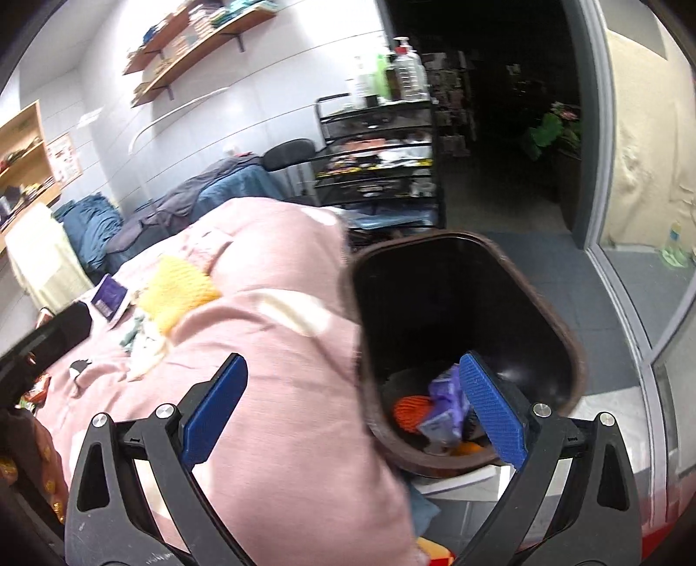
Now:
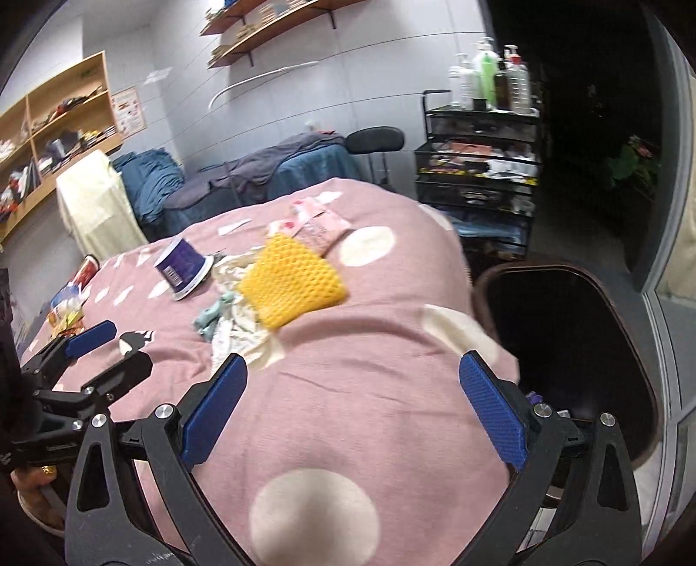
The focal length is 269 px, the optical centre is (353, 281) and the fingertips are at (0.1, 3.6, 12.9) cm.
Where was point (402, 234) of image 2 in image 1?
[270, 236]
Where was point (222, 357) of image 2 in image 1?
[137, 364]
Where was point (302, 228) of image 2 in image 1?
[193, 249]
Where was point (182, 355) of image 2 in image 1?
[111, 369]
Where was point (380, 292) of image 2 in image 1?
[238, 288]
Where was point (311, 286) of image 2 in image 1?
[190, 293]
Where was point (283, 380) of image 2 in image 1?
[166, 368]
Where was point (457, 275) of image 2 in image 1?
[325, 262]
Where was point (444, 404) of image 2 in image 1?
[268, 369]
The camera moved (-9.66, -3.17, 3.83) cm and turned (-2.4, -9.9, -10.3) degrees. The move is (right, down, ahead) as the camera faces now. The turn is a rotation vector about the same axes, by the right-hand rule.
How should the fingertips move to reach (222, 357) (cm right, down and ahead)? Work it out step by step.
In image 1: (137, 364)
Lens distortion: too large to triangulate
Estimated depth ≈ 24.0 cm
Right of the camera ≈ -13.2 cm
Down from the camera ≈ 7.7 cm
Offset = (right, down, depth) − fingertips = (-13.2, 7.7, 24.0) − (0.1, 3.6, 12.9) = (-13.3, 4.1, 11.1) cm
Is that point where the fingertips would close? no
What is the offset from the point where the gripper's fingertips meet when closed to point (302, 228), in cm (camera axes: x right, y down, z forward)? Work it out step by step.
In image 1: (193, 249)
Lens distortion: too large to triangulate
Estimated depth ≈ 34.2 cm
Right of the camera = (x − centre x) × depth ÷ focal length = (302 − 353) × 34.2 ÷ 269 = -6.5 cm
Down from the camera = (y − centre y) × depth ÷ focal length = (228 − 281) × 34.2 ÷ 269 = -6.7 cm
Offset = (right, down, depth) − fingertips = (-6.5, -6.7, 34.2) − (0.1, 3.6, 12.9) = (-6.6, -10.3, 21.3) cm
Is that point where the fingertips would close? no
